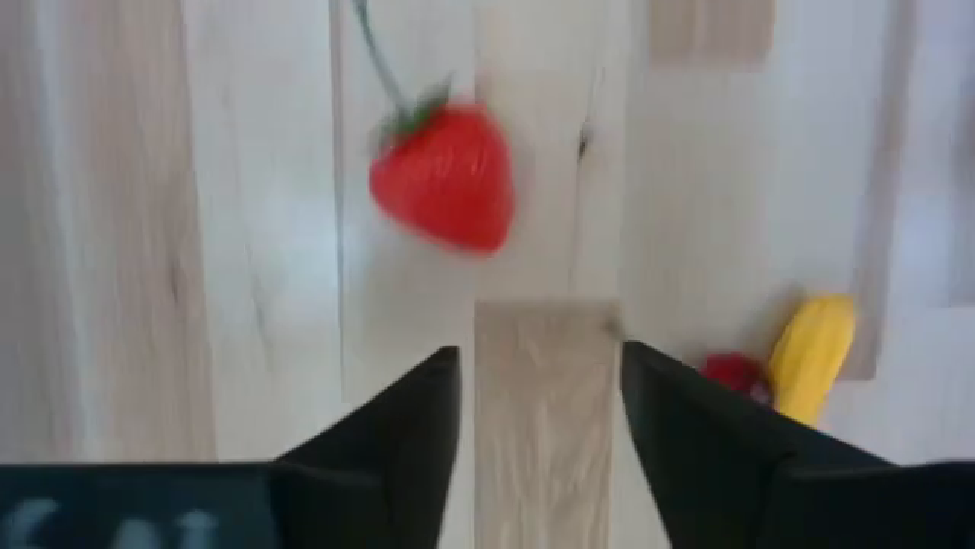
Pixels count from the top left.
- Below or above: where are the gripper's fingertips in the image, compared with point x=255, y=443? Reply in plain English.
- In the image, the gripper's fingertips are above point x=255, y=443.
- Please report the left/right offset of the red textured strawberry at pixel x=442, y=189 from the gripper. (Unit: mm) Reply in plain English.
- Something like 23 mm left.
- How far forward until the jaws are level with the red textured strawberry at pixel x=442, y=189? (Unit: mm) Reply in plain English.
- 33 mm.
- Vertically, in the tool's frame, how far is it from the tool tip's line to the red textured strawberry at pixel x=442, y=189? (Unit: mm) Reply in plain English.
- Nudge it 33 mm up.
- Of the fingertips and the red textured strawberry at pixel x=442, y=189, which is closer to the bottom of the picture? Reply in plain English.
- The fingertips are closer to the bottom edge than the red textured strawberry at pixel x=442, y=189.
